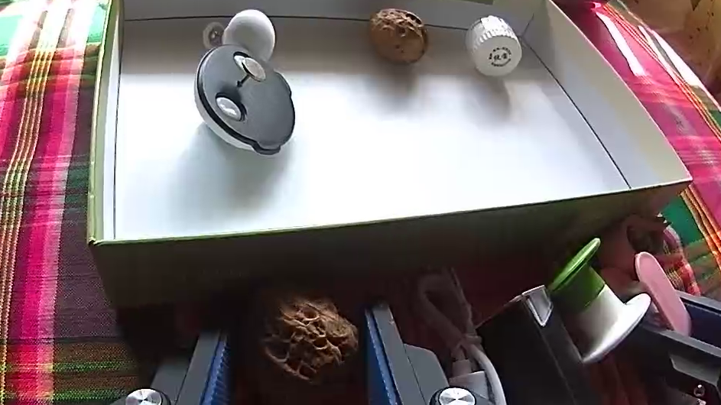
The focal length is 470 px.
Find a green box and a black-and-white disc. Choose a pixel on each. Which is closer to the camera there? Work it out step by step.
Green box: at (373, 233), depth ≈ 11.6 cm
Black-and-white disc: at (242, 98), depth ≈ 15.7 cm
Depths: 11.6 < 15.7
Closer: green box
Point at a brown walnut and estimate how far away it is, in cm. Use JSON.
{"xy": [304, 345], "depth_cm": 10.4}
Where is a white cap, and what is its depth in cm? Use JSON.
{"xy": [493, 46], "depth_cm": 21.3}
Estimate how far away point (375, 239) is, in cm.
11.8
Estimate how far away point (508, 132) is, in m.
0.20
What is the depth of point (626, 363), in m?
0.14
